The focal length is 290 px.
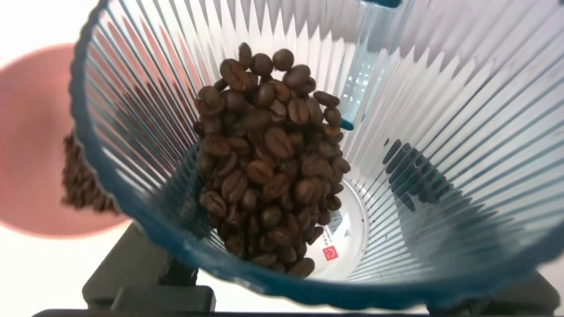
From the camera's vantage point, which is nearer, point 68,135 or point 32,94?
point 32,94

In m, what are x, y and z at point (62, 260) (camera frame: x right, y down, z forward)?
(-0.185, 0.084, 0.241)

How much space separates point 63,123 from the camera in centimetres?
24.1

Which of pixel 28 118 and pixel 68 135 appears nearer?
pixel 28 118

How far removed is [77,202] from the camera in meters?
0.223

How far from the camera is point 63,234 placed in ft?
0.606

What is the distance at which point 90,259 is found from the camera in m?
0.245

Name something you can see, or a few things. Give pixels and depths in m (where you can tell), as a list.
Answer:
- bowl [35, 150]: 0.222 m
- cup [441, 158]

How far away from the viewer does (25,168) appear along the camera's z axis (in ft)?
0.695

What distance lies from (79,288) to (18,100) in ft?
0.514

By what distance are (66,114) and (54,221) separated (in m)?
0.097

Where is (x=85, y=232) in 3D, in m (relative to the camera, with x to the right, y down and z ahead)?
(-0.131, 0.047, 0.190)

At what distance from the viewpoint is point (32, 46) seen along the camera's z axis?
28.6cm

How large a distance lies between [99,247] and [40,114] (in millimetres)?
120

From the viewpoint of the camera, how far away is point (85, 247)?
247mm

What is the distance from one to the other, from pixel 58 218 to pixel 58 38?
0.672ft

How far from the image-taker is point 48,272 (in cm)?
23.7
